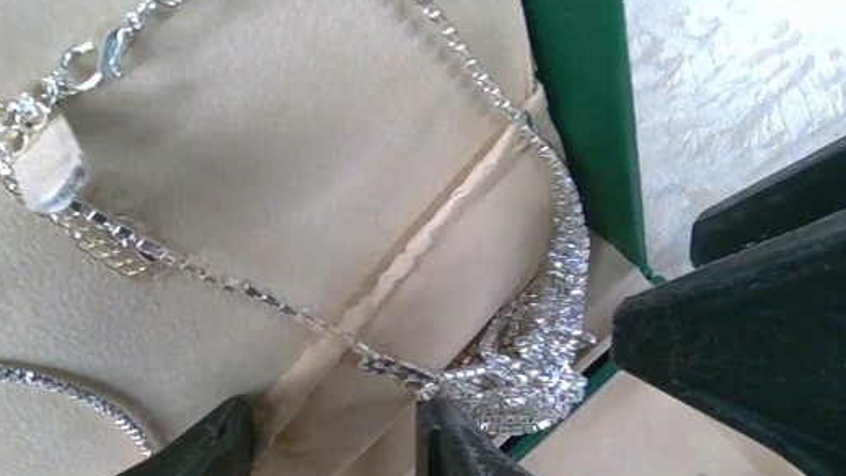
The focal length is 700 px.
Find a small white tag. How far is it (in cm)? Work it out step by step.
Position in the image: (49, 171)
Edges: (24, 202), (77, 142)
Size in pixels = sqrt((77 - 24)**2 + (202 - 142)**2) = 80 px
True size ~ 1.1 cm
Depth = focal length * true size / size in pixels = 700 * 1.1 / 80 = 9.6 cm
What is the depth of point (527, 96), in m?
0.129
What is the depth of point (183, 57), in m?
0.099
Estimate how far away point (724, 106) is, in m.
0.232
